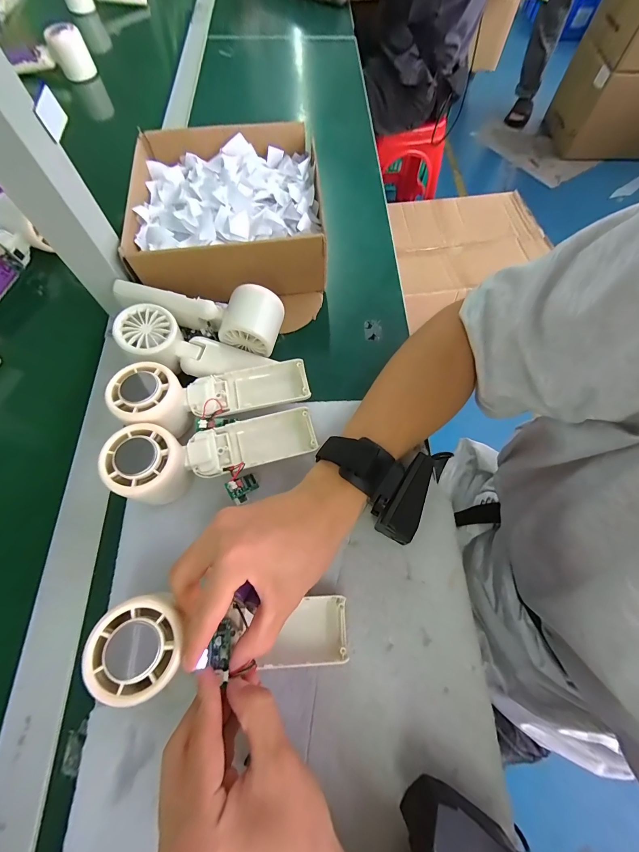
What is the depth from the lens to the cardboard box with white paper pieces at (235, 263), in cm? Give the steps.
Opposite edges: (280, 121), (281, 333)
Real size across the line of sight: about 24.7 cm
Size in pixels = sqrt((281 - 280)^2 + (333 - 121)^2) = 212 px
Focal length: about 320 px
Depth = focal length * real size / size in pixels = 320 * 24.7 / 212 = 37.3 cm
